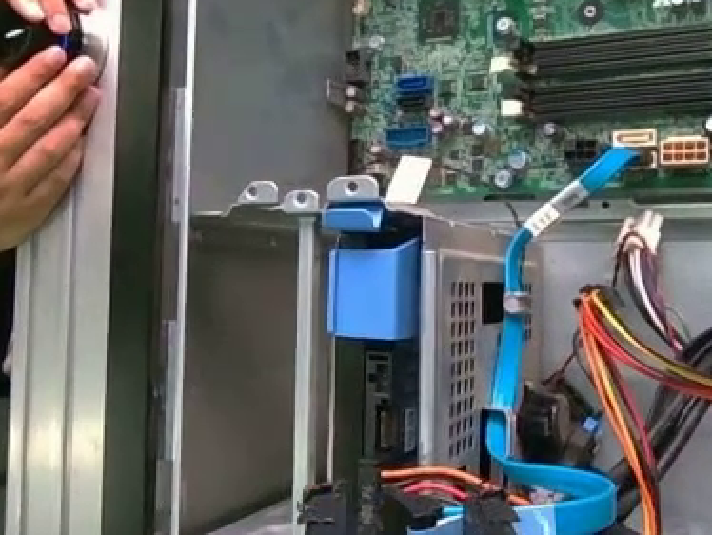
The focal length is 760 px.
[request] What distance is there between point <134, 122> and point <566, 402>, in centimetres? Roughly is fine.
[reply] About 21 centimetres.
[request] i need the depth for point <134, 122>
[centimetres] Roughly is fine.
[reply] It's roughly 25 centimetres from the lens.
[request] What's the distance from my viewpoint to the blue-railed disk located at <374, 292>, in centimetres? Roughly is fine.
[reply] It's 22 centimetres away.
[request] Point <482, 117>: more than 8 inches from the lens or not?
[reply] Yes.
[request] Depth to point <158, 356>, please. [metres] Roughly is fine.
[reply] Somewhere near 0.24 metres.
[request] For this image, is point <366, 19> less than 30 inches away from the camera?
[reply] Yes.
